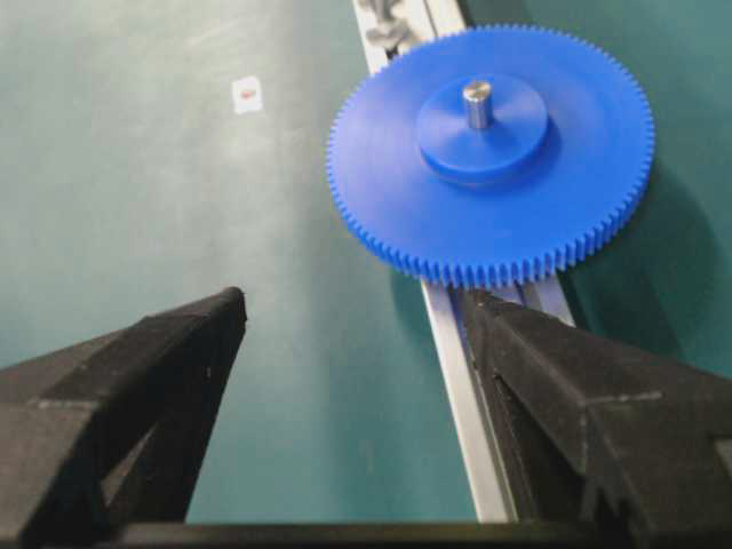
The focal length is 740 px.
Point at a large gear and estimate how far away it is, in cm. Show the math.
Position in the image: (499, 205)
Opposite edges: (330, 186), (653, 127)
Size in the image = √((653 - 330)² + (186 - 127)²) = 328 px
True size ≈ 14.7 cm
Distance from the camera = focal length · true size / size in the image = 740 · 14.7 / 328 = 33.2 cm
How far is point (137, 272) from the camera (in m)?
0.42
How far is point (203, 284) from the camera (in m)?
0.40
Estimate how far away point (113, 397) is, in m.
0.09
